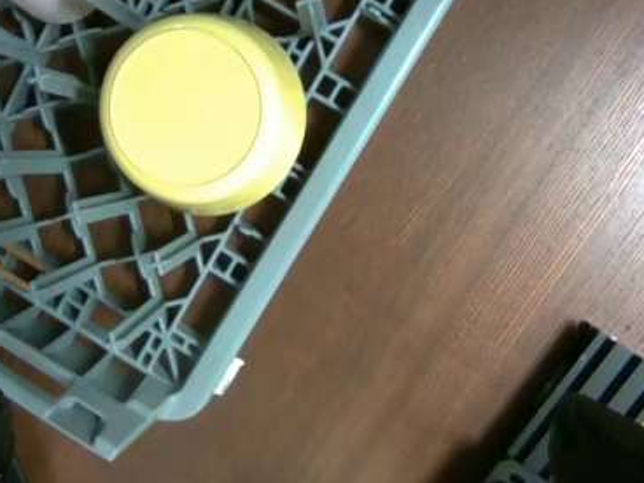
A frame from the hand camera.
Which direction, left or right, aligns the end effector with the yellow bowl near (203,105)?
left
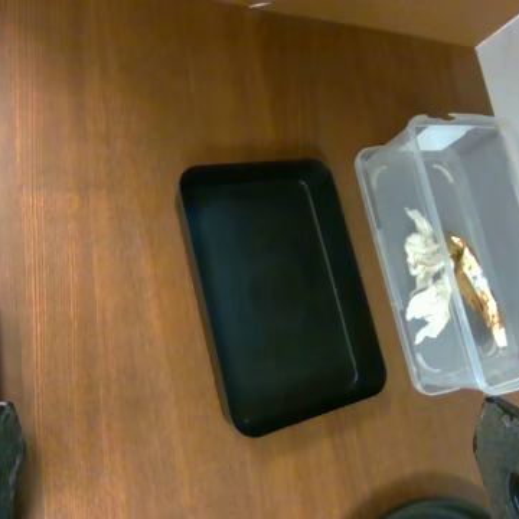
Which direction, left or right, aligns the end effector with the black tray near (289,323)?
right
